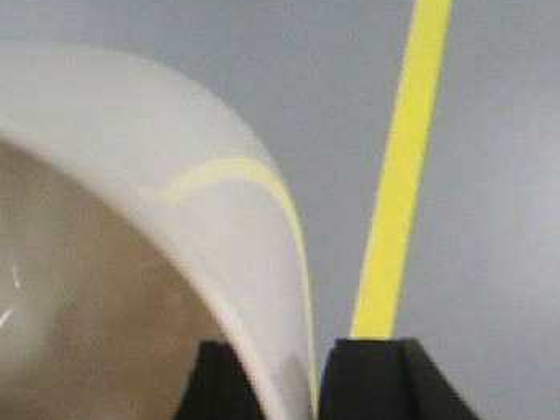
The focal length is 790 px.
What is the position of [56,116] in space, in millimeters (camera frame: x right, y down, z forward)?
(-29, -12, 103)

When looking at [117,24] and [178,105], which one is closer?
[178,105]

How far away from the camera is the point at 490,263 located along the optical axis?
1115mm

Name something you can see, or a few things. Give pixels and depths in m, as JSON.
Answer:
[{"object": "white bin", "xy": [36, 305], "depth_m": 0.192}]

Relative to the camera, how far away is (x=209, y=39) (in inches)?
51.59

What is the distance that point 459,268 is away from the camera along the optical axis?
1116 millimetres

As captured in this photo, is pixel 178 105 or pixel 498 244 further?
pixel 498 244

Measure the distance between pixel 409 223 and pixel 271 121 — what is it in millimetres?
271

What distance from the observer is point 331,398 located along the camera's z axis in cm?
10.1

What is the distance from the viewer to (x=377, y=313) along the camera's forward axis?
110.1cm

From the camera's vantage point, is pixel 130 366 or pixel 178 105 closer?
pixel 178 105

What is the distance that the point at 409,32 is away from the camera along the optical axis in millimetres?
1284

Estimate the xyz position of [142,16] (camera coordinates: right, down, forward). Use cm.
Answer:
(-23.3, -32.8, 134.3)

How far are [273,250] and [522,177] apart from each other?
43.32 inches

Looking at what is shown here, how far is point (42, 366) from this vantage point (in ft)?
0.628

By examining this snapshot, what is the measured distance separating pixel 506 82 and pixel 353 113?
0.802 ft

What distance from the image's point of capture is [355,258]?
3.718 ft

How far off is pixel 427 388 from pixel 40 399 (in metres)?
0.118
